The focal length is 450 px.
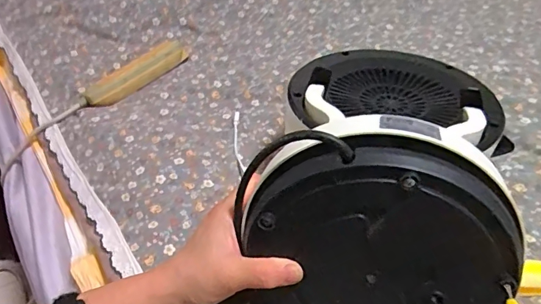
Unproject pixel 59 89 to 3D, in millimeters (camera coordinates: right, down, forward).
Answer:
(-331, -96, 691)

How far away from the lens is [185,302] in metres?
0.346

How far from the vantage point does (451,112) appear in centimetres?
43.9

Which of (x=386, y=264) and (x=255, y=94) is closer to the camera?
(x=386, y=264)

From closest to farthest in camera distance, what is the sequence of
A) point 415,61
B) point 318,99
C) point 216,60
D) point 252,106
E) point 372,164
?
point 372,164
point 318,99
point 415,61
point 252,106
point 216,60

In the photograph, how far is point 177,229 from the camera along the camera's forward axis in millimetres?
447

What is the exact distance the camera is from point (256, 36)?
83.3 centimetres

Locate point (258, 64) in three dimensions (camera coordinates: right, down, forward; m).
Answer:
(-0.021, -0.145, 0.765)

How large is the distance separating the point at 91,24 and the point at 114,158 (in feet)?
1.162

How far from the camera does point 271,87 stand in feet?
2.222

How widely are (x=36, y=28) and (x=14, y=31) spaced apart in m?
0.046

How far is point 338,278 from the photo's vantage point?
1.077ft

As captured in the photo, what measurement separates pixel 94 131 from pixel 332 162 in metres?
0.420

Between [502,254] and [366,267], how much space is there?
0.286 feet

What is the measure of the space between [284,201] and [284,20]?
62.6cm

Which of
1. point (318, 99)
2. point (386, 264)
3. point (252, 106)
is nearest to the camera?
point (386, 264)

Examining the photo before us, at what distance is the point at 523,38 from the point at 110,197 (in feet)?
2.509

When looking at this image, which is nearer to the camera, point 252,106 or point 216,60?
point 252,106

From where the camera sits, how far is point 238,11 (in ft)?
2.841

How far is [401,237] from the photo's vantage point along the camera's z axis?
0.302 meters

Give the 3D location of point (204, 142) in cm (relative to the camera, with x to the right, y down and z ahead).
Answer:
(-8.4, -1.1, 55.7)

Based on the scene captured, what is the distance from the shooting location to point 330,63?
0.514m

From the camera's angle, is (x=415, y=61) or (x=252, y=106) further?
(x=252, y=106)
